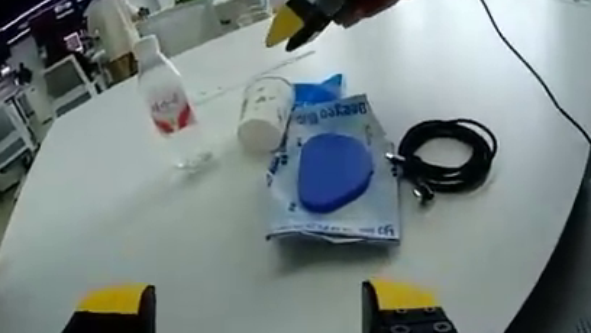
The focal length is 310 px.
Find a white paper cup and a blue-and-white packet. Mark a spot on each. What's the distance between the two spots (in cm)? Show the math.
White paper cup: pixel (267, 97), depth ≈ 35.5 cm
Blue-and-white packet: pixel (370, 219), depth ≈ 23.5 cm
Offset across the image ≈ 14.4 cm
Depth offset = 35.5 − 23.5 = 12.0 cm
Distance = √(offset across the image² + depth offset²) = √(14.4² + 12.0²) = 18.7 cm
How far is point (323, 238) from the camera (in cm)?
21.5
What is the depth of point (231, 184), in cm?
34.2
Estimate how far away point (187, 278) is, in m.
0.248
